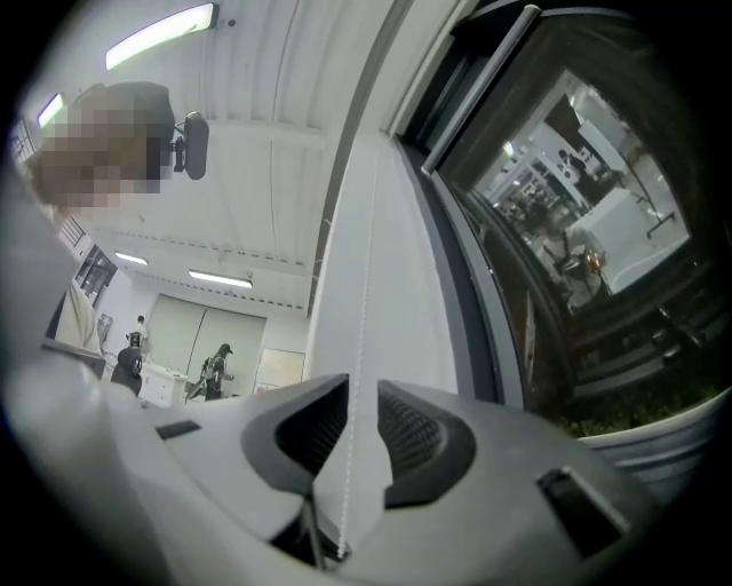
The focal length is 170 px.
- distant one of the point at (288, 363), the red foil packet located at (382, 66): not in frame
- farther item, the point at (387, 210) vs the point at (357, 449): the point at (387, 210)
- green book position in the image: green book not visible
